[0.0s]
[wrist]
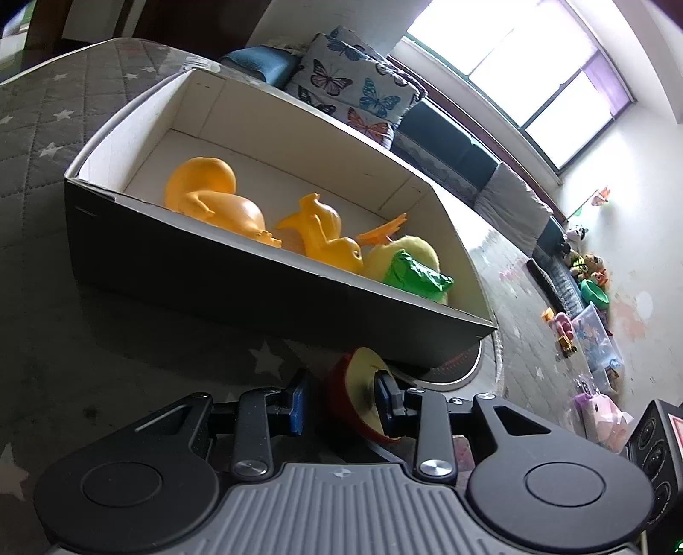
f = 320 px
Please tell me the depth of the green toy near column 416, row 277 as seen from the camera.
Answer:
approx. 20.0 cm
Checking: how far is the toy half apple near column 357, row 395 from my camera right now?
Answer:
approx. 15.1 cm
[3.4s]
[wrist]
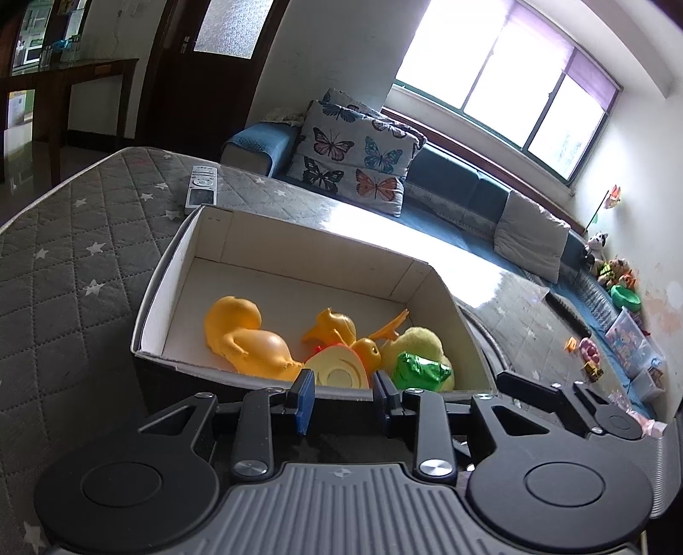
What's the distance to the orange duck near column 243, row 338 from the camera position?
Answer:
approx. 22.1 cm
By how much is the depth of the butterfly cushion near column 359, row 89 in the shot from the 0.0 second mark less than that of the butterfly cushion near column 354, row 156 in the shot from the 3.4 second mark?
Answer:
19.6 cm
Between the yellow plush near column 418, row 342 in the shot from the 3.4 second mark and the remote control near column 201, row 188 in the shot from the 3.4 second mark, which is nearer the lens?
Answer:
the yellow plush
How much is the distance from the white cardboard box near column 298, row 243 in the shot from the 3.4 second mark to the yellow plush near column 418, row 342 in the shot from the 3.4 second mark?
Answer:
approx. 16.0 cm
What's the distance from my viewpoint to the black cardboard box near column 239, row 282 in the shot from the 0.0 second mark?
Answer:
approx. 14.2 cm
